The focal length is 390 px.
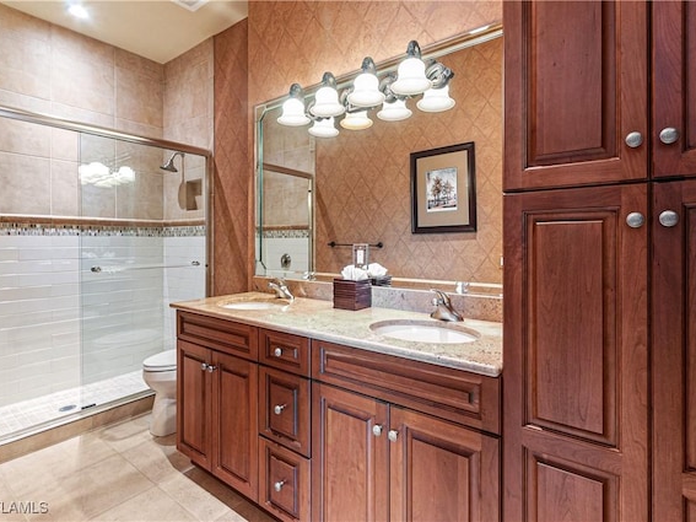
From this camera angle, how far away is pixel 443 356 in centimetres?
109

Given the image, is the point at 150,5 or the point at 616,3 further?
the point at 150,5

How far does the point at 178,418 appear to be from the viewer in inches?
79.6

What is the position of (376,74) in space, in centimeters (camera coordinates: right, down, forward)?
(14, -89, 184)

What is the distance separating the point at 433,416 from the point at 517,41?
1.04m

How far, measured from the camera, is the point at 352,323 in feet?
4.99

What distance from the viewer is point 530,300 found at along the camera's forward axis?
98 cm

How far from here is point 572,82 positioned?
909 mm

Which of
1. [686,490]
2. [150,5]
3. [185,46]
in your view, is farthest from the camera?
[185,46]

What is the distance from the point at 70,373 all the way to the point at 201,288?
110 cm

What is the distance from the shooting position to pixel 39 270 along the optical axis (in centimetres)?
268

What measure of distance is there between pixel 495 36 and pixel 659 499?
1578 millimetres

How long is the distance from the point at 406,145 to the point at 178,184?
193 centimetres

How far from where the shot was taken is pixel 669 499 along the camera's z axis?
810 millimetres

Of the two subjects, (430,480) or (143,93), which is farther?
(143,93)

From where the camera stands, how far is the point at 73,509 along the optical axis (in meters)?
1.74

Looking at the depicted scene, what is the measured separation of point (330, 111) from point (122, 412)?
2337 millimetres

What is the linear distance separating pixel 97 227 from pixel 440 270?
2489mm

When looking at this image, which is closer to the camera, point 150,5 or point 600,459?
point 600,459

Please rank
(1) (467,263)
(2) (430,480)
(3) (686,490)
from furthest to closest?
(1) (467,263) > (2) (430,480) > (3) (686,490)

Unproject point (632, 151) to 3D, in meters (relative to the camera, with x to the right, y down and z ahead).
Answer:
(0.63, -0.24, 0.84)

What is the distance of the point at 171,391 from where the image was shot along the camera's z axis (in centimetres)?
235

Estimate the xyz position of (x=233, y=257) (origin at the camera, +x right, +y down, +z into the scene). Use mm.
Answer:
(-785, -25, 2685)
